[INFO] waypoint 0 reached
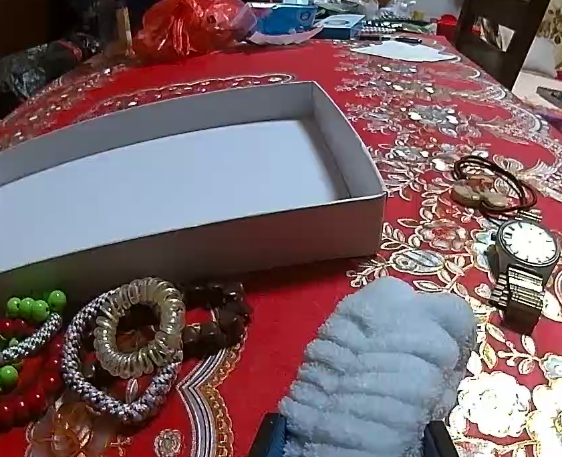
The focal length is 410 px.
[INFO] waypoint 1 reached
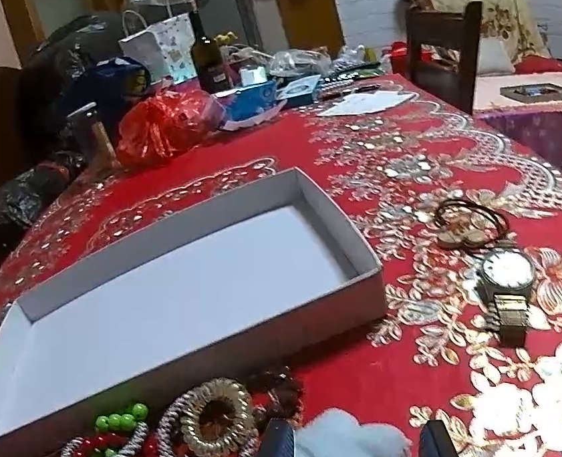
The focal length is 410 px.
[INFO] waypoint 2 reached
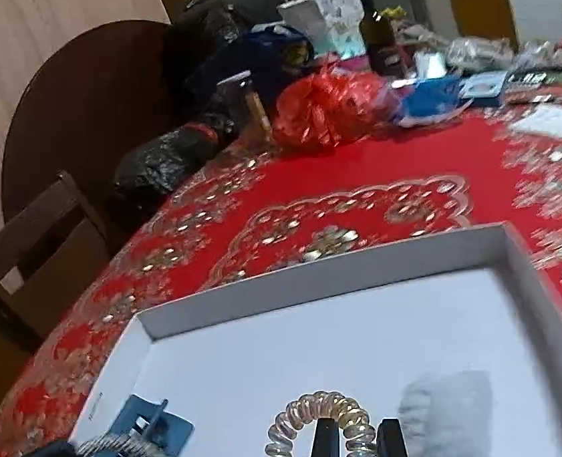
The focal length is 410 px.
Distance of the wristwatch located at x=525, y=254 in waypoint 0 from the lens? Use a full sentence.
The distance from the camera to the wristwatch located at x=525, y=254 in waypoint 0 is 6.9 in.
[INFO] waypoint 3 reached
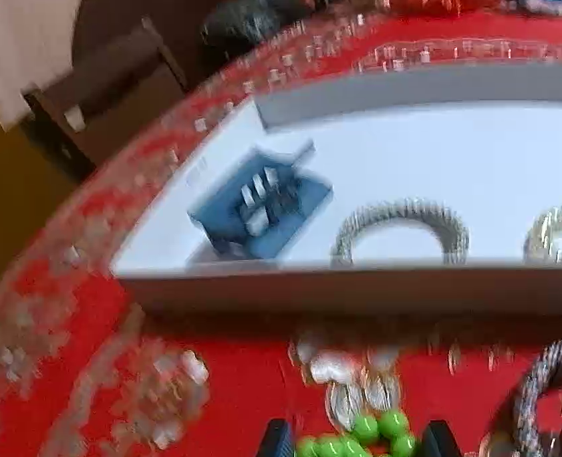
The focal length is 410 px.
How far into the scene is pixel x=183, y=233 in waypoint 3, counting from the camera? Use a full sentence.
From the lens, pixel x=183, y=233 in waypoint 3 is about 10.1 in away.
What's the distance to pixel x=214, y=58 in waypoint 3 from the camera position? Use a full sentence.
The camera sees pixel x=214, y=58 in waypoint 3 at a depth of 36.4 in.
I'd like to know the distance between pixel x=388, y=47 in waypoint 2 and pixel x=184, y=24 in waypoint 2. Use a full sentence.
The segment joining pixel x=388, y=47 in waypoint 2 and pixel x=184, y=24 in waypoint 2 has a length of 32.2 in.
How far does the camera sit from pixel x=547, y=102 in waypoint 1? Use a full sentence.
Relative to the camera, pixel x=547, y=102 in waypoint 1 sits at a depth of 60.4 in.
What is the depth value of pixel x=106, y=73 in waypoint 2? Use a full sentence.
The depth of pixel x=106, y=73 in waypoint 2 is 49.6 in.
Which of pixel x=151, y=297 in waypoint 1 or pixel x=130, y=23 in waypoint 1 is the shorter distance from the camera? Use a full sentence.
Measured from the camera, the closer of pixel x=151, y=297 in waypoint 1 and pixel x=130, y=23 in waypoint 1 is pixel x=151, y=297 in waypoint 1.
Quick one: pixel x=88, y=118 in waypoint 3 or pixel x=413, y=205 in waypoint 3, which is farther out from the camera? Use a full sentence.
In terms of distance to the camera, between pixel x=413, y=205 in waypoint 3 and pixel x=88, y=118 in waypoint 3 the larger belongs to pixel x=88, y=118 in waypoint 3.
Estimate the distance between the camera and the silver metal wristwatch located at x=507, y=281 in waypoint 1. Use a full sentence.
The camera is separated from the silver metal wristwatch located at x=507, y=281 in waypoint 1 by 8.4 in.
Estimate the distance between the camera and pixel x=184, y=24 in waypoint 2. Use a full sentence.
Seen from the camera, pixel x=184, y=24 in waypoint 2 lies at a depth of 52.7 in.
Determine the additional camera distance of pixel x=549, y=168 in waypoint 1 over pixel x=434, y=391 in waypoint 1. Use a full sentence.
Along the optical axis, pixel x=549, y=168 in waypoint 1 is offset behind pixel x=434, y=391 in waypoint 1 by 6.7 in.
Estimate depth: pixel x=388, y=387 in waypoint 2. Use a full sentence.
Judging by eye, pixel x=388, y=387 in waypoint 2 is 8.9 in from the camera.
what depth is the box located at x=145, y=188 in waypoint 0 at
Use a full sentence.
The range from the camera to the box located at x=145, y=188 in waypoint 0 is 11.0 in.
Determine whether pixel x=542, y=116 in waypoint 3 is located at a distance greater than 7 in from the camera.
yes
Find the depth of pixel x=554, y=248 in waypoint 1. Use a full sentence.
Measured from the camera, pixel x=554, y=248 in waypoint 1 is 9.5 in away.
